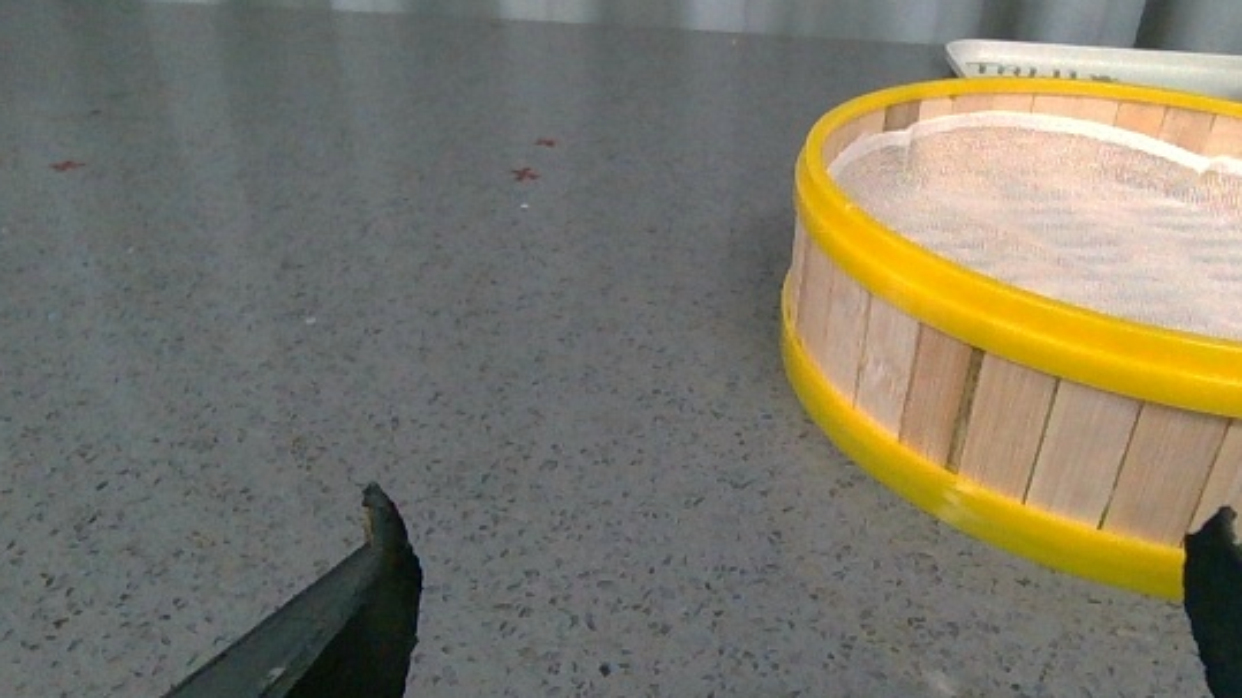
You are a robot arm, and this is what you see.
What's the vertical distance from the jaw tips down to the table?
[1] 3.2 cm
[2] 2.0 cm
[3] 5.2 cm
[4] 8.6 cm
4
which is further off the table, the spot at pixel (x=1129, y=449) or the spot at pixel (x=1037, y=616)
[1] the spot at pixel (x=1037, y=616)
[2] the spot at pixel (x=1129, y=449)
2
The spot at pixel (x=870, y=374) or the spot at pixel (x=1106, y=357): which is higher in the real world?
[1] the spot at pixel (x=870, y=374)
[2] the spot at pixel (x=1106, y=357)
2
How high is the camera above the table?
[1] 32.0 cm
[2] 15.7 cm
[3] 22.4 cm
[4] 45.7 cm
2
